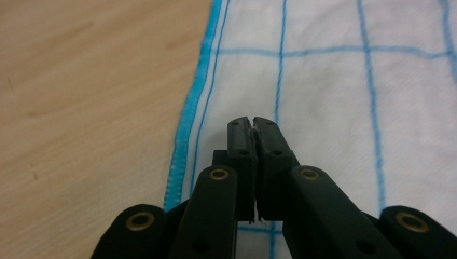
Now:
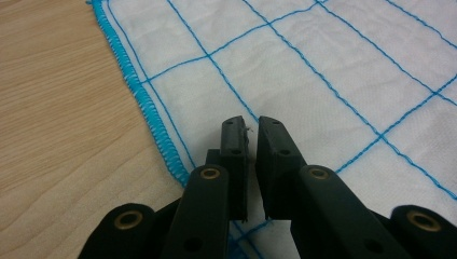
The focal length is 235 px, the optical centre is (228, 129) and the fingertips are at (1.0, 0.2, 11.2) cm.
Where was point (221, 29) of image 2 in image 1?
[311, 35]
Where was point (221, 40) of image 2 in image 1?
[303, 45]
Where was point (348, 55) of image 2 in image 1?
out of view
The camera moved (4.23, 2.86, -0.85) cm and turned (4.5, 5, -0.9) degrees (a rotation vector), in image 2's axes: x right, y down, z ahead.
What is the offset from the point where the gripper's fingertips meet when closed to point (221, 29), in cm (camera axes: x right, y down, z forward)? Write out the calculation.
Same point in image 1: (311, 35)
Lens distortion: small
Corrected for the turn = (311, 35) rotated by (-4.5, -5, 0.9) degrees = (288, 59)
Shift in x = 288 - 221 = 67 px
Pixels from centre = 288 - 228 = 60 px
Depth = (focal length · move right - pixels from centre · move ahead) / shift = (235 · 4.23 - 60 · (-0.85)) / 67 = (994.05 - (-51)) / 67 = 1045.05 / 67 = 15.6 cm
Right of the camera = (x - centre x) · depth / focal length = (221 - 228) · 15.6 / 235 = -0.5 cm
Down from the camera = (y - centre y) · depth / focal length = (29 - 129) · 15.6 / 235 = -6.6 cm
Offset = (right, down, depth) - fingertips = (-0.5, -6.6, 15.6) - (1.0, 0.2, 11.2) = (-1.5, -6.8, 4.4) cm
Would the fingertips close on that exact spot? no
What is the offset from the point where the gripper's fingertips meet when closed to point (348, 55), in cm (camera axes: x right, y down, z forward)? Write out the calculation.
Same point in image 1: out of view, so can't triangulate
Depth ≈ 14.5 cm
Right of the camera = (x - centre x) · depth / focal length = (348 - 228) · 14.5 / 235 = 7.4 cm
Down from the camera = (y - centre y) · depth / focal length = (55 - 129) · 14.5 / 235 = -4.6 cm
Offset = (right, down, depth) - fingertips = (7.4, -4.6, 14.5) - (1.0, 0.2, 11.2) = (6.4, -4.8, 3.3) cm
Would the fingertips close on that exact spot? no
